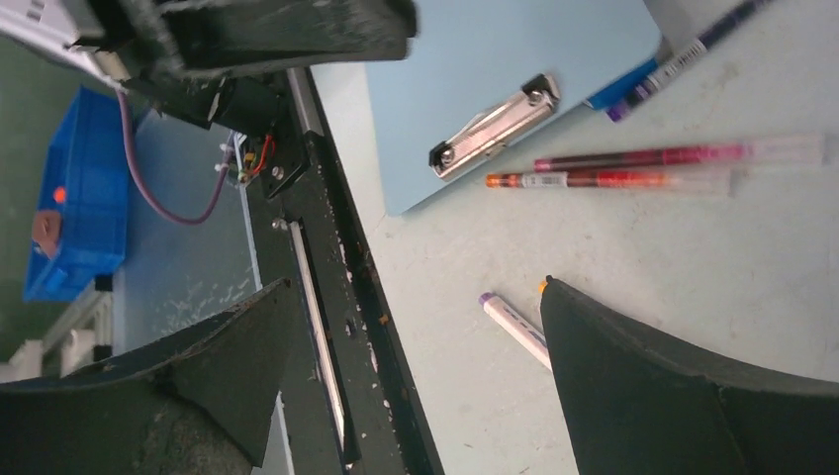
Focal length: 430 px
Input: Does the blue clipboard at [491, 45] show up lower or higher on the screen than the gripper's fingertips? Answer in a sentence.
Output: In the picture, the blue clipboard at [491, 45] appears higher than the gripper's fingertips.
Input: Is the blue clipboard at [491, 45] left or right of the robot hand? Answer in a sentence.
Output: Measured against the claw, the blue clipboard at [491, 45] lies right.
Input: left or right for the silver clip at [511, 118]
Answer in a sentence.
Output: Relative to the end effector, the silver clip at [511, 118] falls on the right.
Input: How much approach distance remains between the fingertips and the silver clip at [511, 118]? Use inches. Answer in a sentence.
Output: To be level with the silver clip at [511, 118], the gripper must still advance 6.1 in.
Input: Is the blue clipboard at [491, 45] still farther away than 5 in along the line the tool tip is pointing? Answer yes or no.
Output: yes
